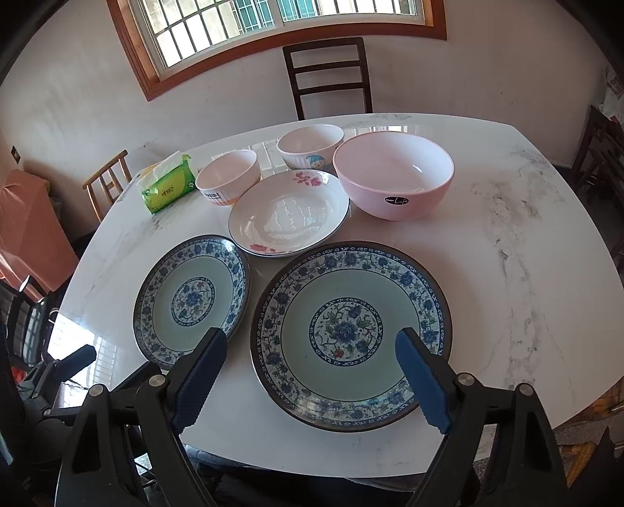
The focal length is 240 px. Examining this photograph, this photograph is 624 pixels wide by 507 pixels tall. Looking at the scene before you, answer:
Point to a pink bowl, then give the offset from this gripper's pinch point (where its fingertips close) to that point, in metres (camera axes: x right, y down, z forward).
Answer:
(394, 175), offset (0.115, -0.162, 0.176)

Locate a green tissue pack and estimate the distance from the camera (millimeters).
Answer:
(169,187), 424 millimeters

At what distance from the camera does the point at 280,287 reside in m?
0.26

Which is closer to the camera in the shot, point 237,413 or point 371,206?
point 237,413

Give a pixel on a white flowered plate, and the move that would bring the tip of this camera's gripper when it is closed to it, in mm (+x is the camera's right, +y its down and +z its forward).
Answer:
(288, 215), offset (-34, -110, 218)

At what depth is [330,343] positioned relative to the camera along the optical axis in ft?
0.74

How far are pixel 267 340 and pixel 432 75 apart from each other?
4.254 ft

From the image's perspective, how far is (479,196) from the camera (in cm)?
30.1

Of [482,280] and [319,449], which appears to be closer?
[319,449]

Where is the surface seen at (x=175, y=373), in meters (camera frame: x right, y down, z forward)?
(-0.051, 0.041, 0.073)

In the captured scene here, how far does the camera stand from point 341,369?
0.685ft

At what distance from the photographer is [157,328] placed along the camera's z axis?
0.27m

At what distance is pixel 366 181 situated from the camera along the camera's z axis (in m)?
0.30

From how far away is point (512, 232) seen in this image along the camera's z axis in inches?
9.98

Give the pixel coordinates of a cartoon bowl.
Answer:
[310, 146]

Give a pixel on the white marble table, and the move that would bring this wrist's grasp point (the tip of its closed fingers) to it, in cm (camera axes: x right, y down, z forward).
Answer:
(506, 273), offset (24.2, -2.7, 9.6)

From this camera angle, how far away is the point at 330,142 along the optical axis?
39.3cm

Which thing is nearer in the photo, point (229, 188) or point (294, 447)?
point (294, 447)

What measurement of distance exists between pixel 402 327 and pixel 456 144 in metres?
0.42

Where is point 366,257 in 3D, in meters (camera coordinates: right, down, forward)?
(0.062, -0.008, 0.262)

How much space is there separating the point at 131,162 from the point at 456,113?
1970 millimetres

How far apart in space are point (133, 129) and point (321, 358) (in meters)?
1.58
